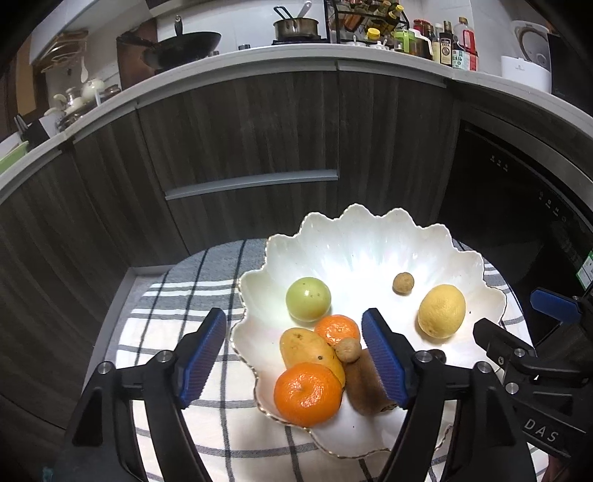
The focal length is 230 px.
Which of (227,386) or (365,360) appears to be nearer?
(365,360)

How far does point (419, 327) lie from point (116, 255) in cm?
113.9

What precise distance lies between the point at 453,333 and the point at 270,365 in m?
0.189

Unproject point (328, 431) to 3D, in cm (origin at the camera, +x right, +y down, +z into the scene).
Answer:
(2.6, 13.6, 13.3)

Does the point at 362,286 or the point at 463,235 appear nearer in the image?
the point at 362,286

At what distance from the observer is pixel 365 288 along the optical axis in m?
0.278

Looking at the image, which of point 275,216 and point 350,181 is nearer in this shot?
point 350,181

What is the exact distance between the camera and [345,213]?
0.963ft

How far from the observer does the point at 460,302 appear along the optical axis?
18.5 cm

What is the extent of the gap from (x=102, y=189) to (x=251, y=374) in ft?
2.891

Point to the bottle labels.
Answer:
(458, 52)

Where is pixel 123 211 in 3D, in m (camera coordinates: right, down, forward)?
(-0.666, -0.160, 0.701)

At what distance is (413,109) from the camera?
20.29 inches

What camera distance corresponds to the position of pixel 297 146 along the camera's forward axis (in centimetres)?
61.3

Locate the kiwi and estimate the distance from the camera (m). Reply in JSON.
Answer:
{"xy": [367, 386], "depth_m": 0.150}

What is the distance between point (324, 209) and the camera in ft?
2.502

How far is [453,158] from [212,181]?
803 millimetres

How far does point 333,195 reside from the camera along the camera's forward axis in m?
0.727

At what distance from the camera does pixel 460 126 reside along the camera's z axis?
490mm
